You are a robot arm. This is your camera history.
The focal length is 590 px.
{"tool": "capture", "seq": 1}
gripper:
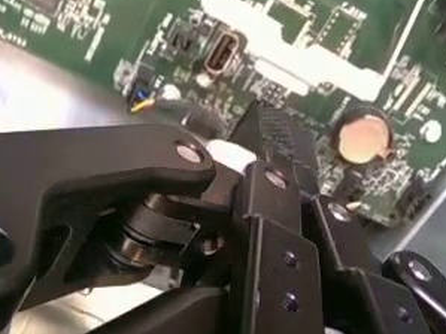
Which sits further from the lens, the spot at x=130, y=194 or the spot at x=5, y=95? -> spot at x=5, y=95
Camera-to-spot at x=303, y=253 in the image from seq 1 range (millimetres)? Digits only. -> 100
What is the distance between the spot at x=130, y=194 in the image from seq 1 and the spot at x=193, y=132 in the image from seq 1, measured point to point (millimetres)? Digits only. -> 118
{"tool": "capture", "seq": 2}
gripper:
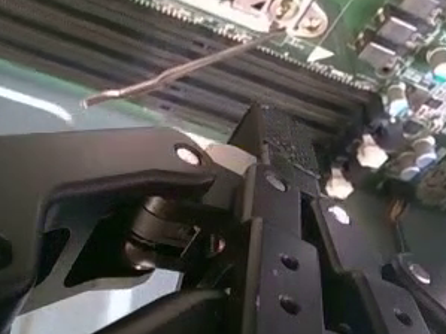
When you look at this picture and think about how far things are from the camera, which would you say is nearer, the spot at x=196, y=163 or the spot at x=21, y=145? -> spot at x=21, y=145
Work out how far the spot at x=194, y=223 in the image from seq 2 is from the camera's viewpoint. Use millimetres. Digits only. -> 110
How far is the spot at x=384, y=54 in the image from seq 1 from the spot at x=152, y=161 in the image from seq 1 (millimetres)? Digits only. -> 129
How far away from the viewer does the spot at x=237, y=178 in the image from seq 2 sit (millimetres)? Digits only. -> 124
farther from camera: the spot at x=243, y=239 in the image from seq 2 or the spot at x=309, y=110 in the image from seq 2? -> spot at x=309, y=110 in the image from seq 2
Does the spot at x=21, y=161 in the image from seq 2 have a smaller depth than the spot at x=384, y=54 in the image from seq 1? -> Yep
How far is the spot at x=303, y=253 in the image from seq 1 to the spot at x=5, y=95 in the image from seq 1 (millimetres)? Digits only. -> 164
